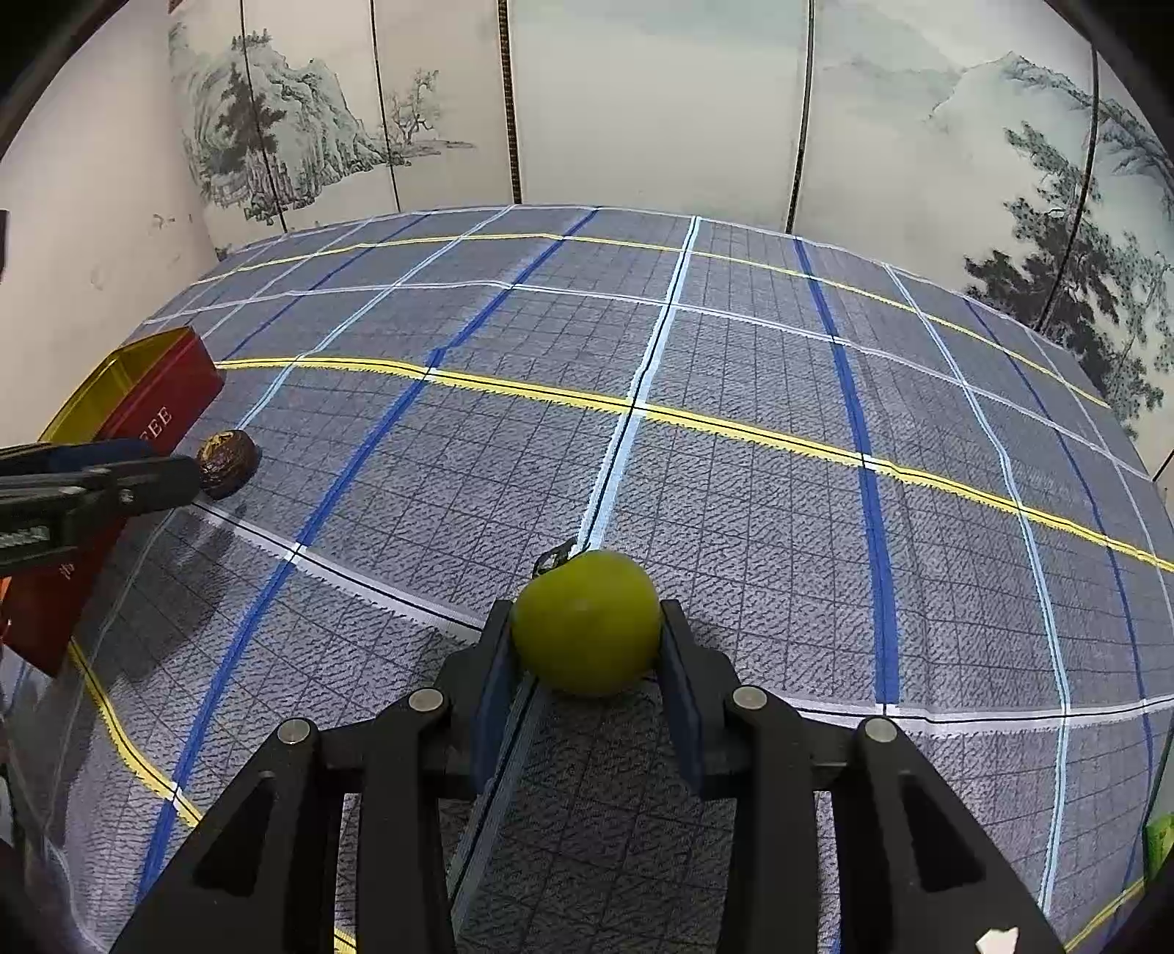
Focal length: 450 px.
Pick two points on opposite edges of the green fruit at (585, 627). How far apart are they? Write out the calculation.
Physical span ≈ 3.6 cm
Endpoints: (565, 692), (609, 551)
Span in the image = √((609 - 565)² + (692 - 551)²) = 148 px
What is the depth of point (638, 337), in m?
0.23
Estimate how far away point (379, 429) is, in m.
0.19
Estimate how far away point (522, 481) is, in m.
0.17
